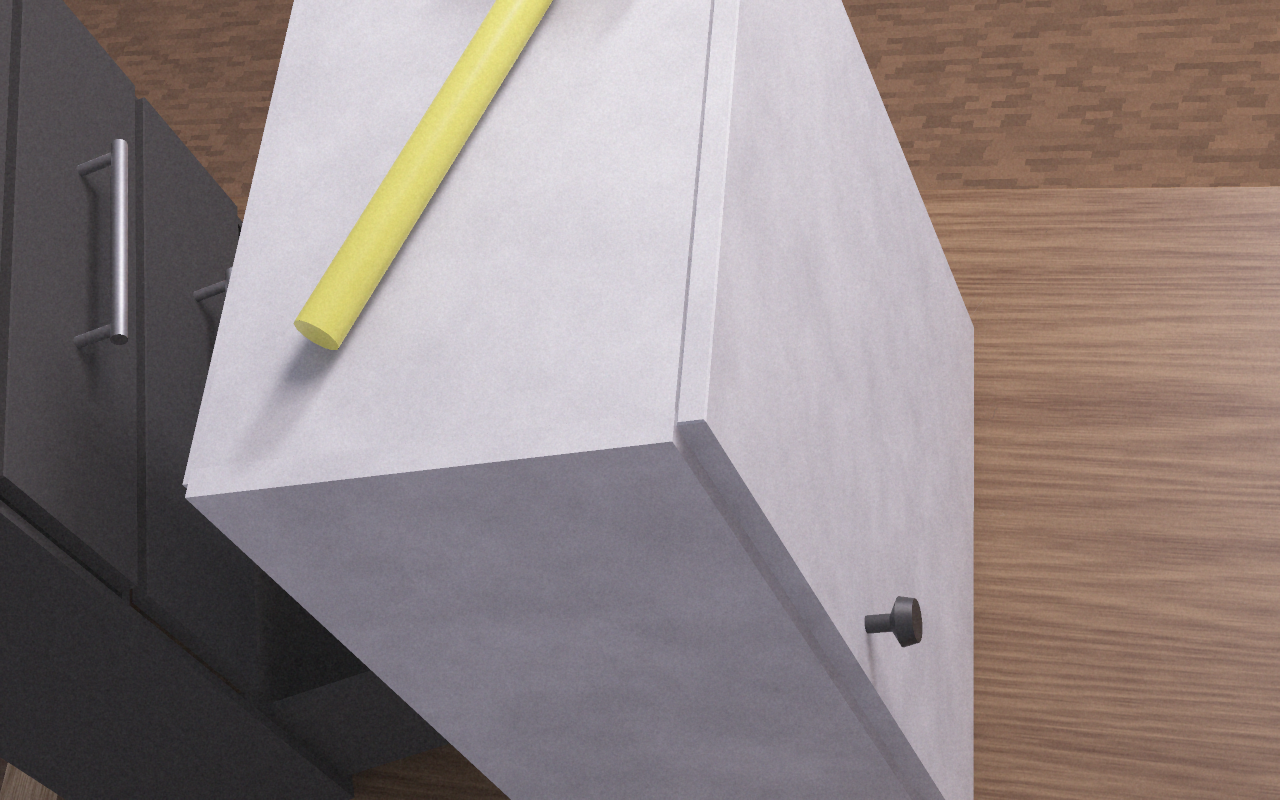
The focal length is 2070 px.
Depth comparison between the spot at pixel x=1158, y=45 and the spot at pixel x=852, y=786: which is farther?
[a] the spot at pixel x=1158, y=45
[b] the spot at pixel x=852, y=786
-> [a]
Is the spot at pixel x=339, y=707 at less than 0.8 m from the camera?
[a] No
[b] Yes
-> [a]
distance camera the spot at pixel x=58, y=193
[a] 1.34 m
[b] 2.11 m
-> [a]
